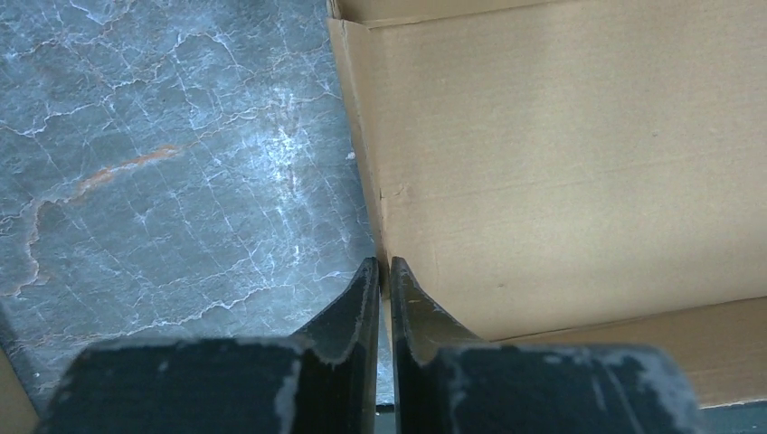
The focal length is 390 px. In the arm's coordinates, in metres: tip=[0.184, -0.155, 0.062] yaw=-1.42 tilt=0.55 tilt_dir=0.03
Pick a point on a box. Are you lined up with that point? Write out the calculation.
Box: at (557, 119)
Spot straight below the gripper: (377, 222)
Offset right in the image ~ 0.086 m
Offset up in the image ~ 0.050 m
Image right, in the arm's axes = (cos(yaw), sin(yaw)) = (cos(-1.42), sin(-1.42)) = (0.150, -0.989)
Image up, in the arm's axes = (-sin(yaw), cos(yaw)) = (0.989, 0.150)
Move = offset right * image right + offset up * image up = 0.086 * (0.150, -0.989) + 0.050 * (0.989, 0.150) = (0.062, -0.078) m
New position = tip + move = (0.184, -0.155) + (0.062, -0.078) = (0.246, -0.233) m
Distance to move = sqrt(0.062**2 + (-0.078)**2) = 0.100 m
Lined up (within 0.02 m)? 0.100 >= 0.02, so no
